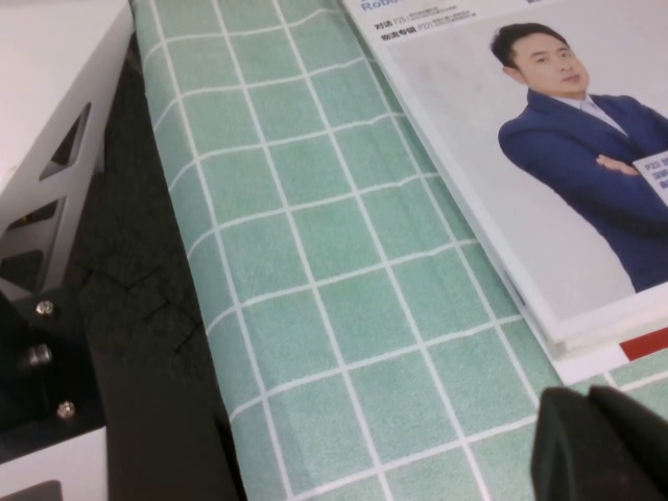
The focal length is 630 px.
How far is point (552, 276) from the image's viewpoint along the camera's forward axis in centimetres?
31.1

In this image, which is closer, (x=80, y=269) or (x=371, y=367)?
(x=371, y=367)

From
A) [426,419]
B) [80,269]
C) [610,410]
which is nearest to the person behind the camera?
[610,410]

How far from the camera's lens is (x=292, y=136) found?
363 millimetres

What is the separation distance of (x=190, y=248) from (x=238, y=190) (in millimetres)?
41

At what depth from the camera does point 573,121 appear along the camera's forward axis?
1.205 ft

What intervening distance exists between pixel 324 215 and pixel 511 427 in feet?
0.456

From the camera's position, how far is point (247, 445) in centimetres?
28.1

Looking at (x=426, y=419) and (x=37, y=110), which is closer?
(x=426, y=419)

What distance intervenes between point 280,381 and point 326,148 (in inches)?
5.49

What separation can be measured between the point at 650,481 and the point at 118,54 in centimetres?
46.0

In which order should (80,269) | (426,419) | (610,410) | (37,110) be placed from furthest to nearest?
1. (80,269)
2. (37,110)
3. (426,419)
4. (610,410)

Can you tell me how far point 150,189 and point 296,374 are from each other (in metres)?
1.280

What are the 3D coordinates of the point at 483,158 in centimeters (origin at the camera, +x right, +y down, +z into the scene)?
(8.7, -5.5, 34.9)

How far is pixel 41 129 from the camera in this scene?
416 mm

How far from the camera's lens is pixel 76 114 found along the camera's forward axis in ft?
1.460

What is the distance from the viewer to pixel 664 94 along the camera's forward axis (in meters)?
0.380

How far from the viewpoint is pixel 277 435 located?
278mm

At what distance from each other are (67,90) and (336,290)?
24.9 centimetres

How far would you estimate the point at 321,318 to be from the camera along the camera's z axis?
30.3 centimetres

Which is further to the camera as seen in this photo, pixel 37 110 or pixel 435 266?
pixel 37 110

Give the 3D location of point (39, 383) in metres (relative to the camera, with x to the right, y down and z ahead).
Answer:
(-0.118, 0.052, 0.262)

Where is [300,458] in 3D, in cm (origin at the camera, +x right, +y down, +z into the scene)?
(-1.1, 8.6, 27.2)
